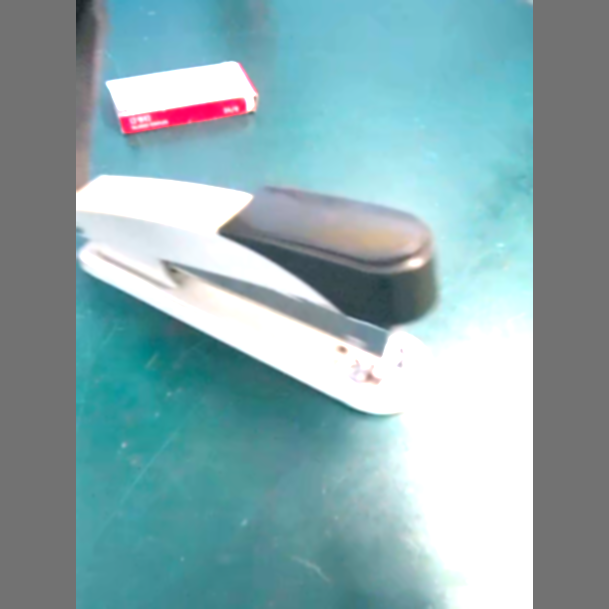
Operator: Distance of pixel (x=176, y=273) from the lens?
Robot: 20.3 cm
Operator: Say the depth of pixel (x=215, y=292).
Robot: 20.3 cm
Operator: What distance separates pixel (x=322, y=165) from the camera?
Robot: 28.2 cm
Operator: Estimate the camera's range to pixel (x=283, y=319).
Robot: 19.3 cm
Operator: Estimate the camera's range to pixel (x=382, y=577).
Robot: 13.8 cm
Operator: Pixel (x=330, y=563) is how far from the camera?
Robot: 14.1 cm
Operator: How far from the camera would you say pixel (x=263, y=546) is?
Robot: 14.4 cm
